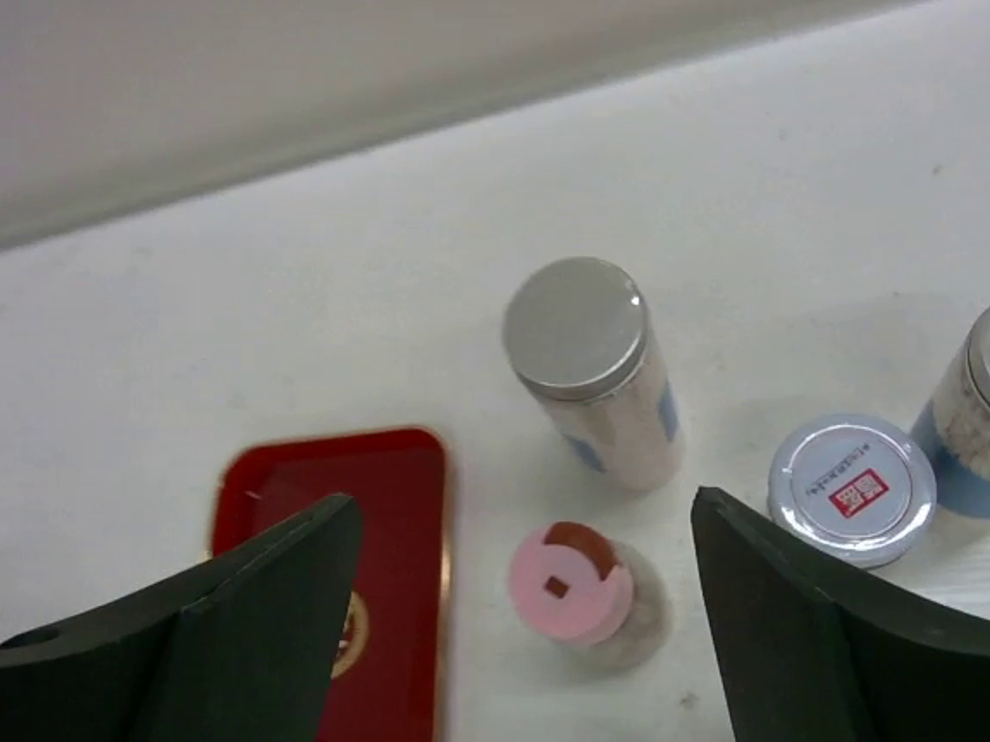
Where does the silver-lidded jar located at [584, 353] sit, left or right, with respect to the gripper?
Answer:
For alignment with the silver-lidded jar located at [584, 353], the direction of travel is right.
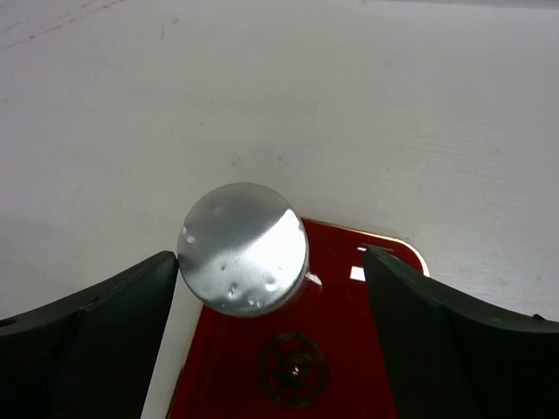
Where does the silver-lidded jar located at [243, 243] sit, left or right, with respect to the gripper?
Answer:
For alignment with the silver-lidded jar located at [243, 243], the direction of travel is left.
